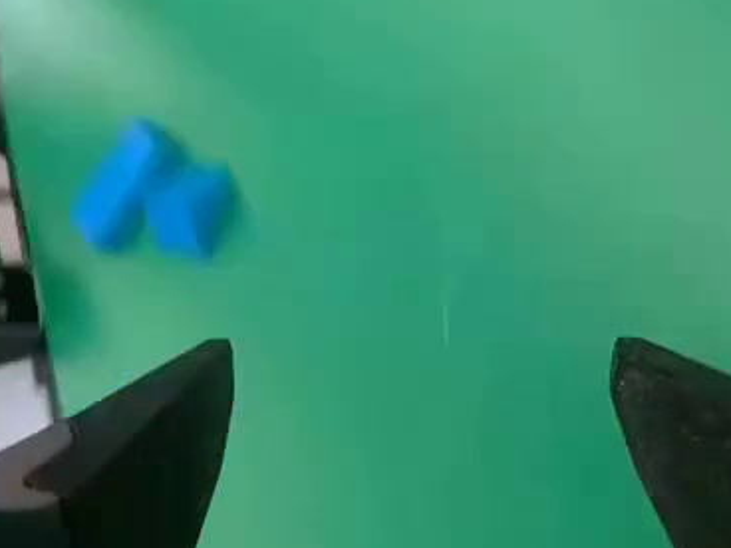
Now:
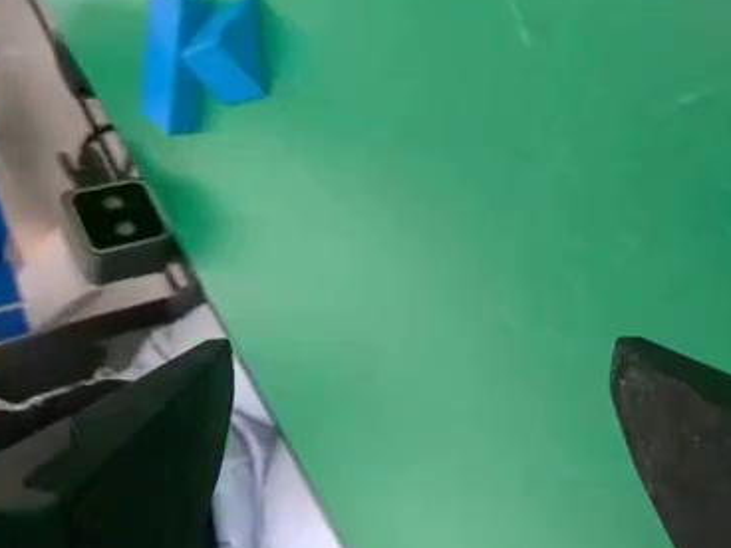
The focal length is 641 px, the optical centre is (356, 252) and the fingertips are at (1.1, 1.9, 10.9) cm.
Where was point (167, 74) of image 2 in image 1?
[115, 198]
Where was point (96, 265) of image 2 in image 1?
out of view
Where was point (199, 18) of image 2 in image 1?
[168, 165]
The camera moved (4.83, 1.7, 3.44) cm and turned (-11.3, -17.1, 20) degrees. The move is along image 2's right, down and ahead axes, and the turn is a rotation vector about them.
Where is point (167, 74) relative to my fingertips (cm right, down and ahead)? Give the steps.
In image 1: (115, 198)
Lens distortion: small
Corrected for the turn = (115, 198) rotated by (11.3, 17.1, -20) degrees = (285, 128)
Parallax in x = 285 - 167 = 118 px
Pixels from centre = 285 - 356 = -71 px
Depth = (focal length * move right - pixels from centre * move ahead) / parallax = (641 * 4.83 - (-71) * 3.44) / 118 = (3096.03 - (-244.24)) / 118 = 3340.27 / 118 = 28.3 cm
Right of the camera = (x - centre x) * depth / focal length = (167 - 356) * 28.3 / 641 = -8.3 cm
Down from the camera = (y - centre y) * depth / focal length = (74 - 252) * 28.3 / 641 = -7.9 cm
From the fingertips = (right, down, depth) - fingertips = (-8.3, -7.9, 28.3) - (1.1, 1.9, 10.9) = (-9.4, -9.8, 17.4) cm
Between the fingers? no
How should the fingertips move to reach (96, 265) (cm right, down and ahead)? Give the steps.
In image 1: out of view, so can't triangulate
Depth ≈ 31.9 cm
Right of the camera = (x - centre x) * depth / focal length = (96 - 356) * 31.9 / 641 = -12.9 cm
Down from the camera = (y - centre y) * depth / focal length = (265 - 252) * 31.9 / 641 = 0.6 cm
From the fingertips = (right, down, depth) - fingertips = (-12.9, 0.6, 31.9) - (1.1, 1.9, 10.9) = (-14.0, -1.3, 21.0) cm
Between the fingers? no
